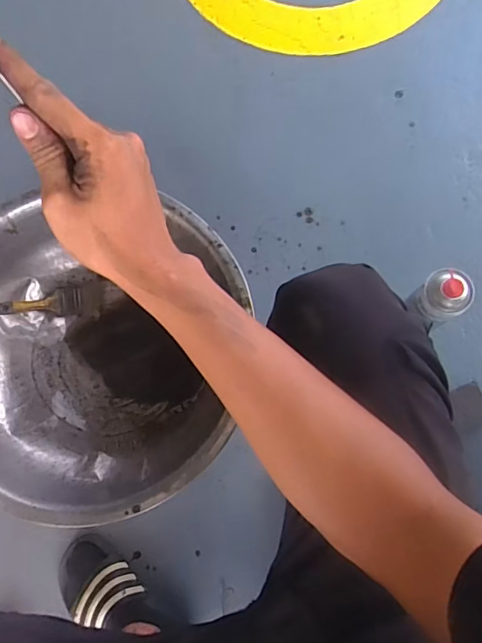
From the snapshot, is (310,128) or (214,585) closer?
(214,585)

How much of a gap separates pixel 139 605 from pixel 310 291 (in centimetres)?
59.9

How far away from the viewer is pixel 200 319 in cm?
31.4

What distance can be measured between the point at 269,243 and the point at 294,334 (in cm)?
51.3

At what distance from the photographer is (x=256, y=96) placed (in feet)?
3.046

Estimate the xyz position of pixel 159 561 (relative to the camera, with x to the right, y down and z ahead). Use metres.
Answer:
(-0.136, 0.399, 0.768)

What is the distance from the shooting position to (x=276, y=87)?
3.019 ft

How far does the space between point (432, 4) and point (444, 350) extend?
636 mm

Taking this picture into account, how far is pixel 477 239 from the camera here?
0.821 m

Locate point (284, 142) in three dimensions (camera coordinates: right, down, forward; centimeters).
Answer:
(8.0, -33.5, 90.6)

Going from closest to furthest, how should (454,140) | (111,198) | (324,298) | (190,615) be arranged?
(111,198)
(324,298)
(190,615)
(454,140)

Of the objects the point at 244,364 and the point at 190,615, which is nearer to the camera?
the point at 244,364

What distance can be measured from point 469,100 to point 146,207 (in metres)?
0.799

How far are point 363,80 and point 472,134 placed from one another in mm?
220

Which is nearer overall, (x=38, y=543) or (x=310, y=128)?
(x=38, y=543)

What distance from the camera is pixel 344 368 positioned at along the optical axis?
1.178 ft

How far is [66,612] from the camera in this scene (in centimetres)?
73.1

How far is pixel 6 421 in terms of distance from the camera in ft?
2.568

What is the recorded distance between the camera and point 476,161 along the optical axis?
0.845 m

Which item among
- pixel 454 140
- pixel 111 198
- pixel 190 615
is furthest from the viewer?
pixel 454 140

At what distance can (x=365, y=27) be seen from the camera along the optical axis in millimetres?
908

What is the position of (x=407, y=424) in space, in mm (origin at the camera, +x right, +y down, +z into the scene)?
(123, 77, 351)

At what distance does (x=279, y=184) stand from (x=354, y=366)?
2.019ft
